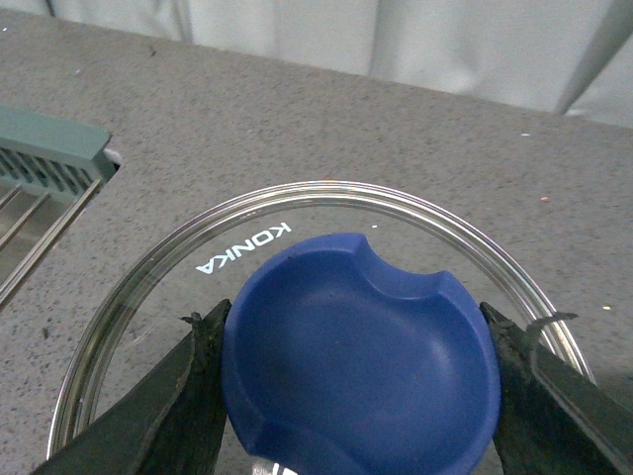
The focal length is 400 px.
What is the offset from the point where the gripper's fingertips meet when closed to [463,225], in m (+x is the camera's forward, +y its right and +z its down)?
(0.045, 0.045, -0.025)

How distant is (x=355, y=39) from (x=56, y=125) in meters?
0.283

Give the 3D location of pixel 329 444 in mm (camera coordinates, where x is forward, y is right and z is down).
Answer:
(83, 3, 42)

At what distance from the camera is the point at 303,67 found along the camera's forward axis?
0.405 meters

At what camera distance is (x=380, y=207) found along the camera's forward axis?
154mm

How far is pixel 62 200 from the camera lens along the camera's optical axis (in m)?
0.378

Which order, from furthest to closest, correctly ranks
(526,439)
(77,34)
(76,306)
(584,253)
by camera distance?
(77,34), (584,253), (76,306), (526,439)

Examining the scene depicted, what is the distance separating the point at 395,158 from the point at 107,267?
0.771 ft

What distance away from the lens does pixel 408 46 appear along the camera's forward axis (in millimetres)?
373

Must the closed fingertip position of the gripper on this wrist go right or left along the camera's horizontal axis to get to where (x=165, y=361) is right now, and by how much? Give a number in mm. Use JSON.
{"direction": "left", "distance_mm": 39}

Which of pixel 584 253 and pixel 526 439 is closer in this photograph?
pixel 526 439

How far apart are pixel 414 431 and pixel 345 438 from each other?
0.049ft

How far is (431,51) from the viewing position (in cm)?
36.8

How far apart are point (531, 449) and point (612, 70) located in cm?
37.0

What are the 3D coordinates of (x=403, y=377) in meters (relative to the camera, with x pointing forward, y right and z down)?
(0.089, 0.020, 0.030)

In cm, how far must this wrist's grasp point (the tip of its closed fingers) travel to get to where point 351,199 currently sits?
6.4

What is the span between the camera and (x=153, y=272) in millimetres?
142

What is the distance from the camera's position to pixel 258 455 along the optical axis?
77 millimetres

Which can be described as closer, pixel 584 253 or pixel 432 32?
pixel 584 253

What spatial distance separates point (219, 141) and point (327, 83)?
5.05 inches

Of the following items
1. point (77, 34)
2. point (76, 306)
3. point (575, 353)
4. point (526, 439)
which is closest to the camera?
point (526, 439)

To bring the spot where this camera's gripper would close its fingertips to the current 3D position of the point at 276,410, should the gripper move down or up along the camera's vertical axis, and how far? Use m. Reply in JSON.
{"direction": "down", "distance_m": 0.017}

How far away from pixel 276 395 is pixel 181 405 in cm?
2.5

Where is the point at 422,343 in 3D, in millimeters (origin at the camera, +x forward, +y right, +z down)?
(91, 25, 23)

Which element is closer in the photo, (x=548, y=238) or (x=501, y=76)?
(x=548, y=238)

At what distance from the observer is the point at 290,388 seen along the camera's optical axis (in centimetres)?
8.8

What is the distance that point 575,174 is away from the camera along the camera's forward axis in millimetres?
325
